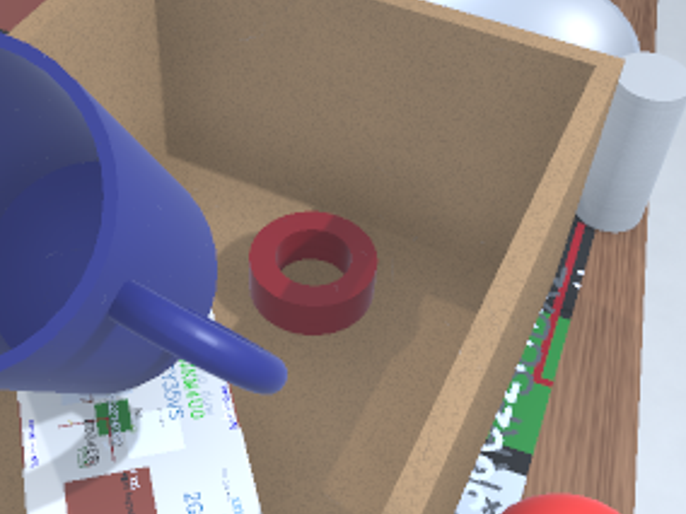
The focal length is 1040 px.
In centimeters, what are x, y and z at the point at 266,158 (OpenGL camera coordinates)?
(-3.5, 4.5, -47.4)

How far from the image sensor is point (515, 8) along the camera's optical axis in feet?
1.908

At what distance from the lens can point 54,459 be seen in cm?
29.6

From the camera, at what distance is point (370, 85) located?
0.420 m

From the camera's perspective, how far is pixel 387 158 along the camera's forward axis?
17.43 inches

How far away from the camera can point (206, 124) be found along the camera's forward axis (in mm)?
475

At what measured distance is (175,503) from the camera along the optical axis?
0.289 metres

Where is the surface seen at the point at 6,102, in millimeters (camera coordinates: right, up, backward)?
(-84, 38, -257)

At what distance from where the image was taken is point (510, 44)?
1.247ft

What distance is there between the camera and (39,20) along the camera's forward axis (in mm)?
371

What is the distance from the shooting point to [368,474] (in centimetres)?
38.7
